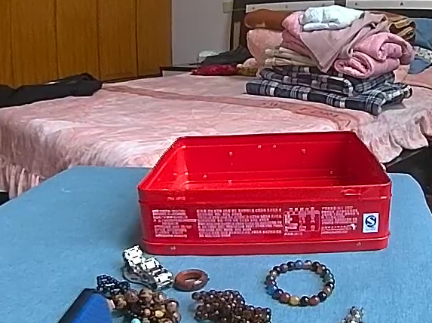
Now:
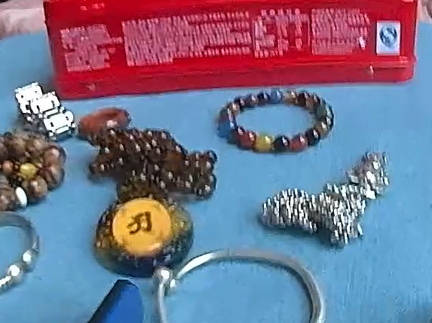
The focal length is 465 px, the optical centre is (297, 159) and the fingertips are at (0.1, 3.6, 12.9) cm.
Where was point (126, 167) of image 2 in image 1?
[220, 316]
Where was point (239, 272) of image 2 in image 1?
out of view
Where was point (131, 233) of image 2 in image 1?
out of view
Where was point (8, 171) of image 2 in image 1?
[148, 315]
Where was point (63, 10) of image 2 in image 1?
[154, 197]
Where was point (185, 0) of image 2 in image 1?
[239, 199]
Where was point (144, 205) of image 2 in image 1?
out of view
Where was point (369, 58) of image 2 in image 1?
[358, 236]
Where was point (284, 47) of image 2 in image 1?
[303, 229]
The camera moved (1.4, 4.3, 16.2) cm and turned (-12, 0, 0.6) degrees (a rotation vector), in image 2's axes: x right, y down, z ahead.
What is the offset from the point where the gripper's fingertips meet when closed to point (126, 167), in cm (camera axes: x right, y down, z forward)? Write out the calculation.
Match in image 1: (220, 316)
Lens distortion: significant, but it mostly cancels in the depth
Corrected for the turn = (220, 316) rotated by (12, 0, -0.6) degrees = (225, 214)
Shift in x = 225 − 126 = 99 px
Pixels from centre = 225 − 297 = -72 px
Depth = (focal length × move right − pixels from centre × move ahead) ÷ shift = (465 × 1.4 − (-72) × 16.2) ÷ 99 = (651 − (-1166.4)) ÷ 99 = 1817.4 ÷ 99 = 18.4 cm
Right of the camera ≈ -7.1 cm
Down from the camera ≈ 0.4 cm
Offset = (right, down, depth) − fingertips = (-7.1, 0.4, 18.4) − (0.1, 3.6, 12.9) = (-7.2, -3.2, 5.5) cm
Would the fingertips close on that exact spot? no
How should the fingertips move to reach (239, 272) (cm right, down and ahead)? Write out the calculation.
Match in image 1: out of view, so can't triangulate
Depth by eye ≈ 13.7 cm
Right of the camera = (x − centre x) × depth ÷ focal length = (239 − 297) × 13.7 ÷ 465 = -1.7 cm
Down from the camera = (y − centre y) × depth ÷ focal length = (272 − 159) × 13.7 ÷ 465 = 3.3 cm
Offset = (right, down, depth) − fingertips = (-1.7, 3.3, 13.7) − (0.1, 3.6, 12.9) = (-1.8, -0.3, 0.8) cm
Would the fingertips close on that exact spot? maybe
